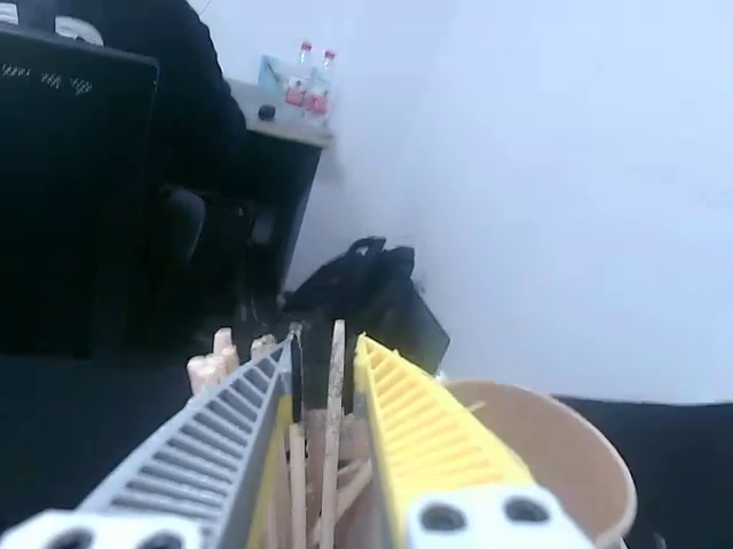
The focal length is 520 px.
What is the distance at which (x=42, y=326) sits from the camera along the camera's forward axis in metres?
0.767

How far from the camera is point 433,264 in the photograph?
122.9cm

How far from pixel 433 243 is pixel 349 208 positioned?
1.421 ft

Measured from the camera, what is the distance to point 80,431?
35.2cm

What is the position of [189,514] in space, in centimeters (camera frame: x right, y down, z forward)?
(-2.4, 3.6, 7.6)

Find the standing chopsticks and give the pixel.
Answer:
[336,376]

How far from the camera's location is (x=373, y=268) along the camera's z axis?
4.478ft

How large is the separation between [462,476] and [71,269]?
763mm

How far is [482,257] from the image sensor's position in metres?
1.052

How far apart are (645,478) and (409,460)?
500 millimetres

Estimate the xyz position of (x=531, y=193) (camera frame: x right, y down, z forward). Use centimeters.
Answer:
(31.6, -12.9, 92.3)

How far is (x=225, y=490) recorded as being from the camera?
8.2cm

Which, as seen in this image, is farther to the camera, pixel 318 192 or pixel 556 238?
pixel 318 192

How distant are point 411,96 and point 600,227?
77.6cm

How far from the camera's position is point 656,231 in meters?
0.692

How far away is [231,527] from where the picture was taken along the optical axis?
7.9cm

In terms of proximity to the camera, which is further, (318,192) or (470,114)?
(318,192)

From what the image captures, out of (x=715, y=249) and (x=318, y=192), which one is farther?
(x=318, y=192)
